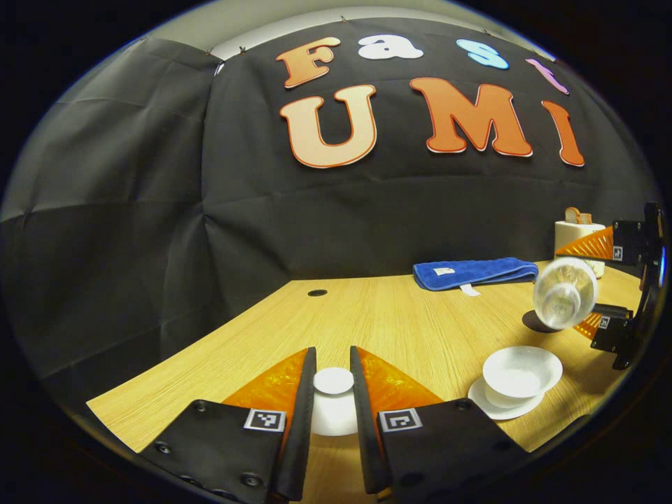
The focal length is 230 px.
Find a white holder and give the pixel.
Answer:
[575, 231]

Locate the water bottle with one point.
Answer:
[565,292]

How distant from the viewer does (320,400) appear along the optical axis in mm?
92

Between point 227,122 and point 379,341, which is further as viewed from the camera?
point 227,122

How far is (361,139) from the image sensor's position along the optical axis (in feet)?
1.90

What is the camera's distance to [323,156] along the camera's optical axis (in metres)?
0.62

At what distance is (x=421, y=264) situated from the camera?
65.2cm

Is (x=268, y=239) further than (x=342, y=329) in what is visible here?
Yes

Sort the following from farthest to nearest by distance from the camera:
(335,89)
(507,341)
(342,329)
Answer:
(335,89), (342,329), (507,341)

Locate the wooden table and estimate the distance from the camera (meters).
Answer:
[385, 315], 0.440 meters

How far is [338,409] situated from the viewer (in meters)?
0.08

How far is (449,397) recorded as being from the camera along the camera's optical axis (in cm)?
17.5

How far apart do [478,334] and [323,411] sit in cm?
32.8

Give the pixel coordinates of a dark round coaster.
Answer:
(537,323)

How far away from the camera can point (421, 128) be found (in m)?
0.52

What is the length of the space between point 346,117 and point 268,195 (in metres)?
0.37

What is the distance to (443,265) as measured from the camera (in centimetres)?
61.3

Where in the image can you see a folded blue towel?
(473, 272)

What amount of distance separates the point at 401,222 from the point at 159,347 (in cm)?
79.7

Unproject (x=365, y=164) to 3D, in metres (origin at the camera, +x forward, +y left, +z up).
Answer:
(0.599, -0.087, 0.286)

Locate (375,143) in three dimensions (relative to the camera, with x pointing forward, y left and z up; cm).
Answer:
(57.2, -11.6, 35.8)

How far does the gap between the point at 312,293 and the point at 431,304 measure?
322 mm

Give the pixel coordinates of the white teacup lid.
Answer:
(333,409)
